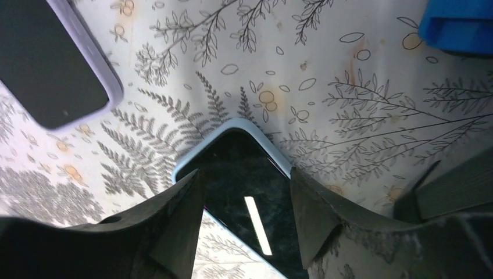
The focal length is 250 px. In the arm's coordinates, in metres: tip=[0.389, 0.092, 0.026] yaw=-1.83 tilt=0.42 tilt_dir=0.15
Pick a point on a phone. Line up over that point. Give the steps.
Phone: pixel (57, 75)
Where the gripper would land: (250, 162)
Error right in the image ≈ -0.121 m
Error up in the image ≈ 0.051 m
Image right, in the arm's axes = (cos(yaw), sin(yaw)) = (cos(-1.83), sin(-1.83)) = (-0.256, -0.967)
Image up, in the arm's axes = (-sin(yaw), cos(yaw)) = (0.967, -0.256)
Move = error right * image right + error up * image up = -0.121 * (-0.256, -0.967) + 0.051 * (0.967, -0.256) = (0.080, 0.104) m
Target = tip + move = (0.389, 0.092) + (0.080, 0.104) = (0.469, 0.196) m
Length of the move = sqrt(0.080^2 + 0.104^2) = 0.131 m
Lined up already (within 0.02 m)? 0.131 >= 0.02, so no
